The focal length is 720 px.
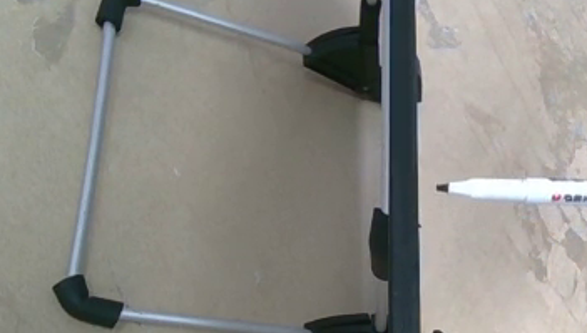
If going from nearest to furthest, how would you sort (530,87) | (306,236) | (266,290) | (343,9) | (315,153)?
(266,290)
(306,236)
(315,153)
(343,9)
(530,87)

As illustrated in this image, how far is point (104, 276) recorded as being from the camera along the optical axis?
30.3 cm

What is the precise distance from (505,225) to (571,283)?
61 mm

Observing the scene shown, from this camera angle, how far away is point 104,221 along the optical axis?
314 mm

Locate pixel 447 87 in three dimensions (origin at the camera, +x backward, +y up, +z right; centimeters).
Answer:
(-46.2, 5.1, 10.0)

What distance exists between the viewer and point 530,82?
51.4 centimetres

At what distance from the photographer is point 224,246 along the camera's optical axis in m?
0.334

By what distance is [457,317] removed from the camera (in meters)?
0.379

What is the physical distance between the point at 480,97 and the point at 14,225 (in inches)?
11.69

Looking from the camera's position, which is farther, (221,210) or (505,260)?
(505,260)

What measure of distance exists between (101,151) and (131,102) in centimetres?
2.9

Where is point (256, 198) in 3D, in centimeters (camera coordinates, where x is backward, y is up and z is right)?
(-35.3, -1.5, -1.6)

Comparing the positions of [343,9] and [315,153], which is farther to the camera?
[343,9]

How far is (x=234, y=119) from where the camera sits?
369 millimetres

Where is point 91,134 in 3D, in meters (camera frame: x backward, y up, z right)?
(-0.329, 0.012, -0.081)

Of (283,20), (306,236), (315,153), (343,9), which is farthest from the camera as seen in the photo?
(343,9)

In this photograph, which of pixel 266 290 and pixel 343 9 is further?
pixel 343 9

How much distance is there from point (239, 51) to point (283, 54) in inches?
1.02

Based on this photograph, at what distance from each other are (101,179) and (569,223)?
30.1 centimetres

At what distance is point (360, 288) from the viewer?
1.175 feet

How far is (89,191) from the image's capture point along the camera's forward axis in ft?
1.034

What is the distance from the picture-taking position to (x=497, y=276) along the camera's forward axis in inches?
16.03
